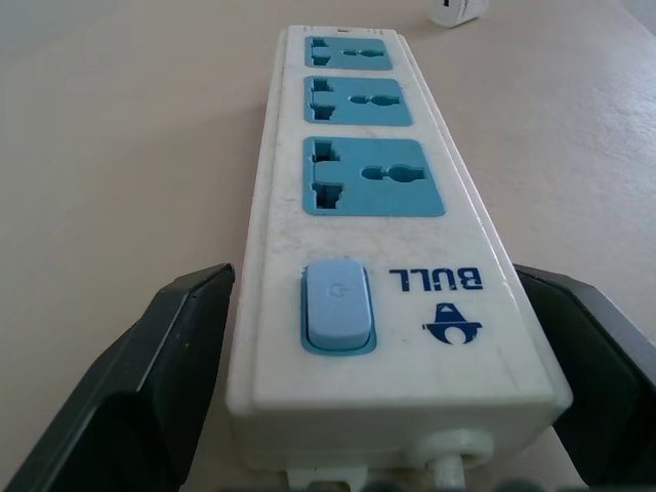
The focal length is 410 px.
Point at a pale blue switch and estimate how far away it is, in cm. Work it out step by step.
Pixel: (336, 303)
Edge pixels: (300, 308), (371, 306)
Size in the image = sqrt((371 - 300)^2 + (308 - 306)^2) = 71 px
Actual size: about 1.2 cm
Distance = focal length * actual size / size in the image = 410 * 1.2 / 71 = 6.9 cm
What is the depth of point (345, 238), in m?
0.084
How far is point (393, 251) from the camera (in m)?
0.082
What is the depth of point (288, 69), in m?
0.141
